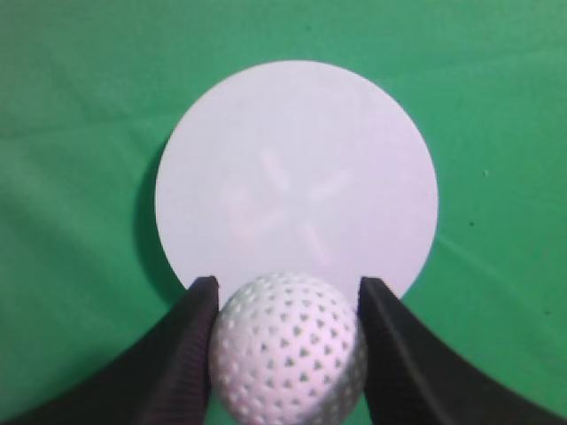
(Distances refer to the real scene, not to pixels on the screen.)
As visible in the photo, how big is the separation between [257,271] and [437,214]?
0.265 ft

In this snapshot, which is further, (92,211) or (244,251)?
(92,211)

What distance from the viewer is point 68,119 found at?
214 millimetres

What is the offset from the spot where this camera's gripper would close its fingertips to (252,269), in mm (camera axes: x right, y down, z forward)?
(-16, 0, 73)

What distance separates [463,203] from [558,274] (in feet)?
0.15

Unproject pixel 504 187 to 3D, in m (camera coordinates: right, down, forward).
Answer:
(0.090, -0.004, 0.179)

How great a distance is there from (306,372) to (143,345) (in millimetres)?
33

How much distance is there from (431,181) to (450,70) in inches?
1.81

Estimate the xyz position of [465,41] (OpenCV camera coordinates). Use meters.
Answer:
(0.073, -0.063, 0.178)

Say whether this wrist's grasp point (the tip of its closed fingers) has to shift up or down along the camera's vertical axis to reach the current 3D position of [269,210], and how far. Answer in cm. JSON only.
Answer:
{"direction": "up", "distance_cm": 2.6}

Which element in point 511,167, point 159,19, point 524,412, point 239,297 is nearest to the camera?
point 524,412

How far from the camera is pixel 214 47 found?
0.20 meters

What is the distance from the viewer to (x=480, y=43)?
6.96 inches

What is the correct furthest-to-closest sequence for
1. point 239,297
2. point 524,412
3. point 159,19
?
point 159,19
point 239,297
point 524,412

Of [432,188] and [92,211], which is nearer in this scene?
[432,188]

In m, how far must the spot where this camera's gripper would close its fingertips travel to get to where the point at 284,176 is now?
0.08

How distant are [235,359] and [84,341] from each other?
0.16 metres

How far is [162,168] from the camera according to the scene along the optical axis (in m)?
0.19

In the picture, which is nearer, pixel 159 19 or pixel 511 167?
pixel 511 167

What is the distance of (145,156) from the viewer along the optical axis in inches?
8.19

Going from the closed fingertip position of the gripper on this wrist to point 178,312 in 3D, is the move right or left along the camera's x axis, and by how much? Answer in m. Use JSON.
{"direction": "left", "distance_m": 0.025}

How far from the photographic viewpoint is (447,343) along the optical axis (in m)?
0.19

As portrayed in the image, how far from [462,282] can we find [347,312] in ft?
0.34

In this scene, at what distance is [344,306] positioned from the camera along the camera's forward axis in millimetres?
103

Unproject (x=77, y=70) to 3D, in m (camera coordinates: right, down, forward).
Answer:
(-0.099, -0.061, 0.211)

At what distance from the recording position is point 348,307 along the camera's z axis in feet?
0.34

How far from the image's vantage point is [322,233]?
189 mm
